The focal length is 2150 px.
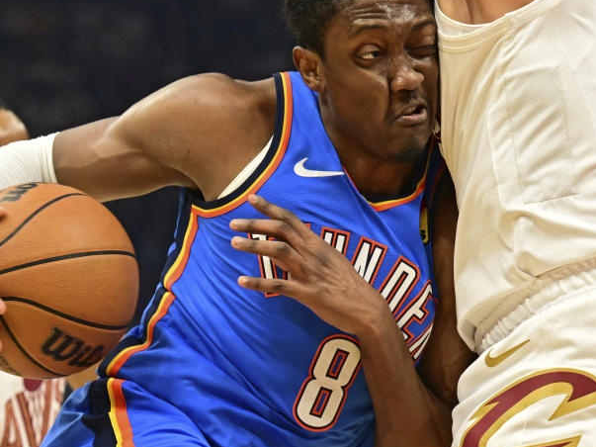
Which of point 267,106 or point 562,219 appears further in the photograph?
point 267,106

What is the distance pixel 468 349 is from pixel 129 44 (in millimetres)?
25216

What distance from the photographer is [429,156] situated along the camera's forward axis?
17.6ft

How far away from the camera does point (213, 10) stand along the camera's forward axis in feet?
100

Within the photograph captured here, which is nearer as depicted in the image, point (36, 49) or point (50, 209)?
point (50, 209)

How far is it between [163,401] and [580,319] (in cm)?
112

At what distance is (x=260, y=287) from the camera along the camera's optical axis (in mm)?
4662

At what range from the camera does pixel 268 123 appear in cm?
518

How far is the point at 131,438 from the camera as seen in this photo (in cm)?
490

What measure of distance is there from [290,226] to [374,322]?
29 centimetres

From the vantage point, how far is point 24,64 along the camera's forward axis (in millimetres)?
29306

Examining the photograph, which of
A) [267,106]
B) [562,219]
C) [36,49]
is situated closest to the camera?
[562,219]

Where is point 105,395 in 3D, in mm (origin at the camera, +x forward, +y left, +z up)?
(5185, 463, -412)

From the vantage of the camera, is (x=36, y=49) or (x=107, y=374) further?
(x=36, y=49)

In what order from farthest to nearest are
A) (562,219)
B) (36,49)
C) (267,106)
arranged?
(36,49) > (267,106) > (562,219)

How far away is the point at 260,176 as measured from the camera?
16.5 feet

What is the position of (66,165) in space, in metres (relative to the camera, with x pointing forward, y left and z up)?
(5.44, 0.58, 0.15)

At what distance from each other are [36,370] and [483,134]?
1.19 meters

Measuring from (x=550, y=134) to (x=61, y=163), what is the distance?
1.51m

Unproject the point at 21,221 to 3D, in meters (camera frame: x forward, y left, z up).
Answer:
(4.92, 0.63, 0.01)

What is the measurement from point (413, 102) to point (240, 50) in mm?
25658

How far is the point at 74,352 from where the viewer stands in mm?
4959

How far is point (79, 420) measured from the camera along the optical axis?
519cm
